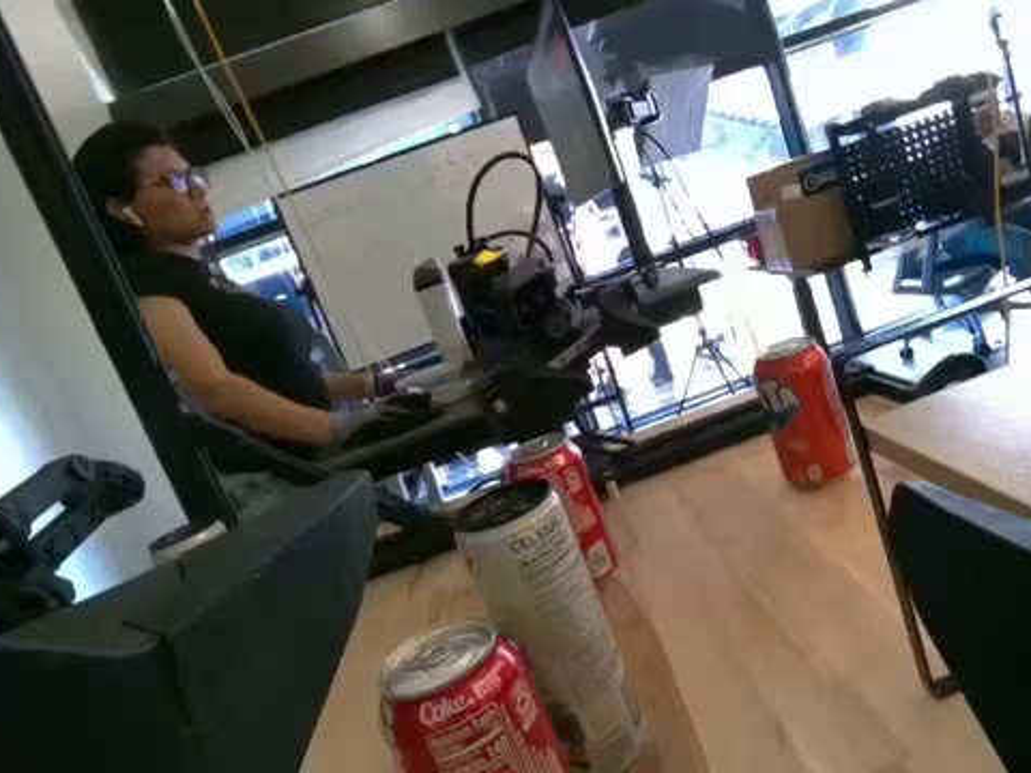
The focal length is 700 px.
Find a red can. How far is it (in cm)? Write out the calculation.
Position in the image: (795, 385)
Endpoints: (783, 342), (825, 481)
Span in pixels = √((825 - 783)² + (481 - 342)²) = 145 px
Physical span ≈ 12.6 cm
Distance from the camera = focal length × physical span / span in pixels = 700 × 12.6 / 145 = 60.8 cm
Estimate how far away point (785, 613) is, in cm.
45.7
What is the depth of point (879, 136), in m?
2.329
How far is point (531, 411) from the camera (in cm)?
56.6
